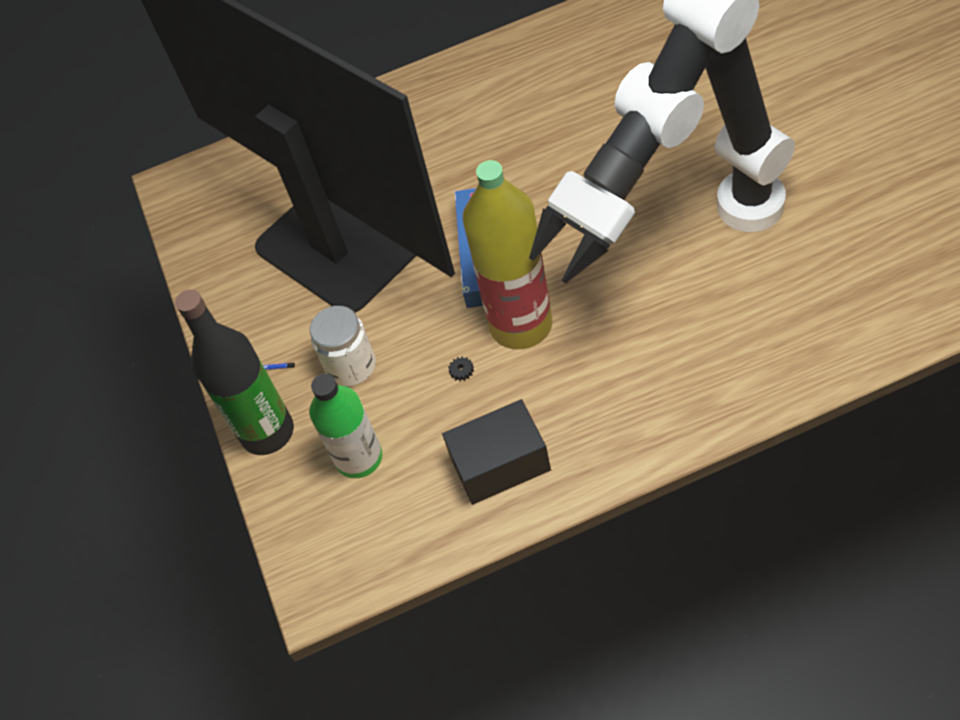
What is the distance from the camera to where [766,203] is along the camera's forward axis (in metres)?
1.62

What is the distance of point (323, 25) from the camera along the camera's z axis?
10.307ft

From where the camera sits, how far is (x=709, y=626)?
2.11 m

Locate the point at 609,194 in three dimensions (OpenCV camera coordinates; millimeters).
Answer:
(150, -192, 1372)

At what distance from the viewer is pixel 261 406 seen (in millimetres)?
1481

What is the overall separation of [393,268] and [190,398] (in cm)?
101.4

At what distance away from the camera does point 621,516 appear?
7.380ft

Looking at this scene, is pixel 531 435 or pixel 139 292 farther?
pixel 139 292

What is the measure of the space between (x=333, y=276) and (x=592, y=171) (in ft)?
1.58

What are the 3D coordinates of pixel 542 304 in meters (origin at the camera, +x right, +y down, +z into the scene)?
(0.082, -0.072, 1.541)

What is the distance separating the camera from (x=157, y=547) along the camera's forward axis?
2360 mm

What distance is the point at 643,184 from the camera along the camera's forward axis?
67.70 inches

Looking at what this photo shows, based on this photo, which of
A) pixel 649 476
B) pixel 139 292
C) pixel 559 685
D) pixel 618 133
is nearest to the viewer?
pixel 618 133

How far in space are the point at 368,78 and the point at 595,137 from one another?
0.58m

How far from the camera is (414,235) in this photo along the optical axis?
150.2cm

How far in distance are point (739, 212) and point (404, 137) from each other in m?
0.54

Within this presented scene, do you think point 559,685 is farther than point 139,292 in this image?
No
